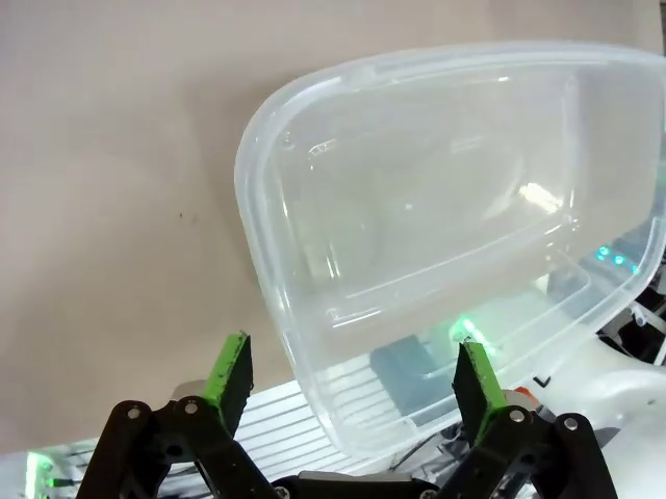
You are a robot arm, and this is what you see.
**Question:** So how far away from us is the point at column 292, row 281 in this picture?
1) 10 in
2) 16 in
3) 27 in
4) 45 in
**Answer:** 1) 10 in

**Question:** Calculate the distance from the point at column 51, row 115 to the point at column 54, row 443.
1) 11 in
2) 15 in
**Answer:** 1) 11 in

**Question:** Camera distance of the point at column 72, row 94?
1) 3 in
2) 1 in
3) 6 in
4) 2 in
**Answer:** 3) 6 in

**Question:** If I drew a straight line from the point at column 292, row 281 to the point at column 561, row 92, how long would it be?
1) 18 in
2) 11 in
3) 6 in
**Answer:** 2) 11 in

